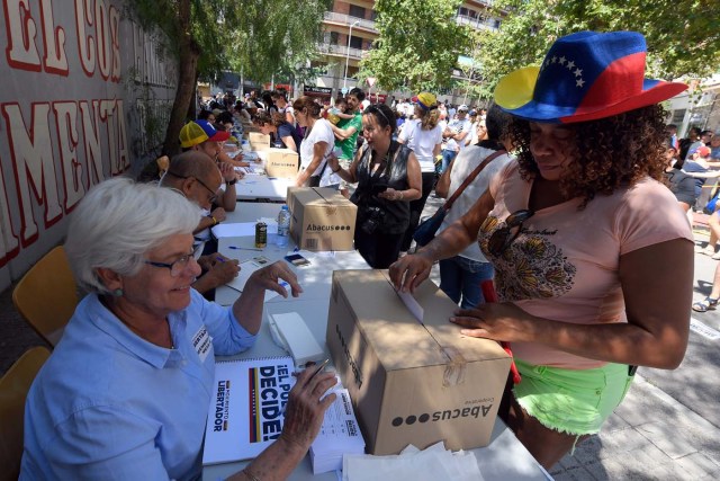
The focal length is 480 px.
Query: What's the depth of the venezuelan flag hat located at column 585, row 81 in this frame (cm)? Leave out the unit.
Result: 81.7
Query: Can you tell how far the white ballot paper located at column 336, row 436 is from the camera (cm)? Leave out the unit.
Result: 88.6
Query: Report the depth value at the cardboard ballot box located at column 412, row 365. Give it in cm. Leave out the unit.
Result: 79.9
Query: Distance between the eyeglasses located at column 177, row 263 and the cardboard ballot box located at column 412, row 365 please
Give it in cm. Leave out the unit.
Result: 47.1
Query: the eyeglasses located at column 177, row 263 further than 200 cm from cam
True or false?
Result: False
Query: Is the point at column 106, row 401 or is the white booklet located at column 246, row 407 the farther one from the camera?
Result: white booklet located at column 246, row 407
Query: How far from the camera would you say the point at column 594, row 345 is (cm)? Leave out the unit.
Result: 81.1
